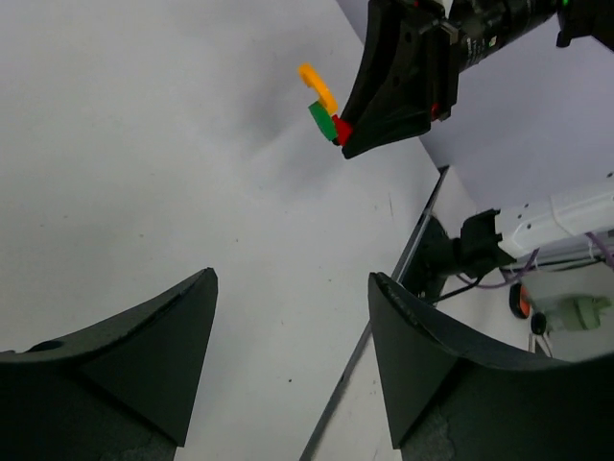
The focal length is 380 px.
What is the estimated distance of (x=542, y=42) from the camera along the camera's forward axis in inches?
24.77

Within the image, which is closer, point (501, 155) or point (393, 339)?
point (393, 339)

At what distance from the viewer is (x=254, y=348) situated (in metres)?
0.392

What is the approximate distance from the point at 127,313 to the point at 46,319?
23.5 cm

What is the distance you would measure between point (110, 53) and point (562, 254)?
0.915 m

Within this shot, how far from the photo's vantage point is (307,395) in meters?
0.421

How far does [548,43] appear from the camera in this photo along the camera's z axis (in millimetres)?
627

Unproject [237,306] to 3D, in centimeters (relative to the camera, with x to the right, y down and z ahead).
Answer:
(-7.1, 7.7, 39.0)

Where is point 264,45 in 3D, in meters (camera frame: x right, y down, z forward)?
(-0.059, -0.265, 0.529)

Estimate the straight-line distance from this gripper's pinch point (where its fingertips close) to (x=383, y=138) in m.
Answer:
0.217

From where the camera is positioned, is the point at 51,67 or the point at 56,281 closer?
the point at 56,281

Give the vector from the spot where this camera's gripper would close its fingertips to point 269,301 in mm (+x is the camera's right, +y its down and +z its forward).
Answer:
(-35, 58, 270)

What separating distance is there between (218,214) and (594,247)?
785 mm

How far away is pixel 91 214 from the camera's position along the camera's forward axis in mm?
318

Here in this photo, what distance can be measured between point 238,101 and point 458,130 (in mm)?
519

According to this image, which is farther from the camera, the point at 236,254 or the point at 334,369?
the point at 334,369

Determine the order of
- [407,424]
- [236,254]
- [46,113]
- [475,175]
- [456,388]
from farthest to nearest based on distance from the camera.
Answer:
1. [475,175]
2. [236,254]
3. [46,113]
4. [407,424]
5. [456,388]

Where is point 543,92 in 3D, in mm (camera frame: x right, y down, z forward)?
(431, -254, 674)

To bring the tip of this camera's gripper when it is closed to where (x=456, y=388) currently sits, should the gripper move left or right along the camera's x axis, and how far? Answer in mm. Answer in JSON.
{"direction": "right", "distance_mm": 31}

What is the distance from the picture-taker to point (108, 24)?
375 millimetres

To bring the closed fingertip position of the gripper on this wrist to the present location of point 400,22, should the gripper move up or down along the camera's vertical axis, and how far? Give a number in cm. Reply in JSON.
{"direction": "up", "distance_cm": 17.5}

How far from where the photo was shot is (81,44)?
0.349 meters

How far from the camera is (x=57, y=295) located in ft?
0.938

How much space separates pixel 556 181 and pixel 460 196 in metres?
0.185

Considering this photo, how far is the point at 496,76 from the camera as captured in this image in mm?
692

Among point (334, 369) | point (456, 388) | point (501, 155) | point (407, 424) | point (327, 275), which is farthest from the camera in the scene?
point (501, 155)

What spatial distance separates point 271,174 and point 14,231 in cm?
27.2
